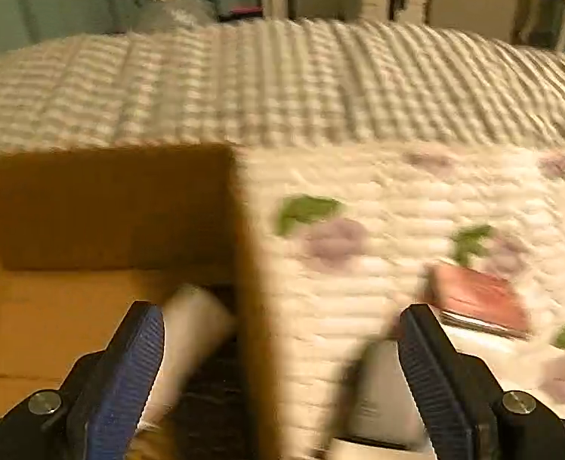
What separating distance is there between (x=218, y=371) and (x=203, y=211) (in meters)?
0.10

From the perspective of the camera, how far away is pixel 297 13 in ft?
6.83

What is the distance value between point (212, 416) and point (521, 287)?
242 millimetres

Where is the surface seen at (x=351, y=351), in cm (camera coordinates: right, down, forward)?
(4.5, 7.9, 29.3)

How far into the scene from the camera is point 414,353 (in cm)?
10.4

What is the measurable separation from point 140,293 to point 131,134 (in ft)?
0.54

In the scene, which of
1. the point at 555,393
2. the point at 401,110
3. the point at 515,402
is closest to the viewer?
the point at 515,402

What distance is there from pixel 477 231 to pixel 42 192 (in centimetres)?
31.7

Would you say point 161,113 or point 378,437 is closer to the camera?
point 378,437

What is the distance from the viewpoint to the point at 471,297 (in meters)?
0.29

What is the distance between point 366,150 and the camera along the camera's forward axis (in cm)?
35.6

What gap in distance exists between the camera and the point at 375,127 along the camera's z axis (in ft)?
1.23

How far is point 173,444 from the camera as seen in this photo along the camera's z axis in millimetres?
245

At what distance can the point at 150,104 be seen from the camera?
1.382 ft

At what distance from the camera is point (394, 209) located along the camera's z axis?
34.0 cm

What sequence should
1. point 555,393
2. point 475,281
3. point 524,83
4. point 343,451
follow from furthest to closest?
point 524,83 → point 475,281 → point 555,393 → point 343,451

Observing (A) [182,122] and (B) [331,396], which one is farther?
(A) [182,122]

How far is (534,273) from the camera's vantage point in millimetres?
330

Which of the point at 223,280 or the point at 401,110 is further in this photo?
the point at 401,110

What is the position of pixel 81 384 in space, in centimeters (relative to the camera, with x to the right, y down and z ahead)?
(-4.0, 3.1, 8.3)

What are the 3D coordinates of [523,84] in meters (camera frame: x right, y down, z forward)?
(0.266, -0.155, 0.443)

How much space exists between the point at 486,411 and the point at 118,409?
7.1 centimetres

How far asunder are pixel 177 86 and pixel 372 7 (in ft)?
4.85
